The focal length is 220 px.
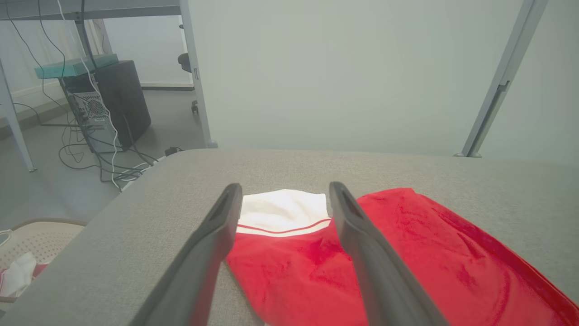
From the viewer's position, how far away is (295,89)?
76.4cm

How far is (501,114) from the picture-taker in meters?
0.739

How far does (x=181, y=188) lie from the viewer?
1.335 feet

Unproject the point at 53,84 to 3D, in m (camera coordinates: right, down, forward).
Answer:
(-2.267, -0.855, 2.001)

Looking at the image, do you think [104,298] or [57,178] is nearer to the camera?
[104,298]

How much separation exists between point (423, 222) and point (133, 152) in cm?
157.7

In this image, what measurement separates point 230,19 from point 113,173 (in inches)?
39.72

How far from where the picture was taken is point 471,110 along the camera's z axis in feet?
2.440

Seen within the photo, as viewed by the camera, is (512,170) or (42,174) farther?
(42,174)

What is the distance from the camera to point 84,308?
0.230 meters

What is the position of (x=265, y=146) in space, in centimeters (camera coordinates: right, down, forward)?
(-9.5, -10.5, 88.8)

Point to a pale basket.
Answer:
(31, 240)

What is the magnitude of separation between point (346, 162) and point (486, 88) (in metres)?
0.625

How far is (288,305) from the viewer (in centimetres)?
20.8

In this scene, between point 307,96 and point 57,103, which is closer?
point 307,96

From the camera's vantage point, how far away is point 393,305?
5.4 centimetres

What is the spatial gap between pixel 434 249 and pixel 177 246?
1.068ft

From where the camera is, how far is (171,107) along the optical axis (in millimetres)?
2229
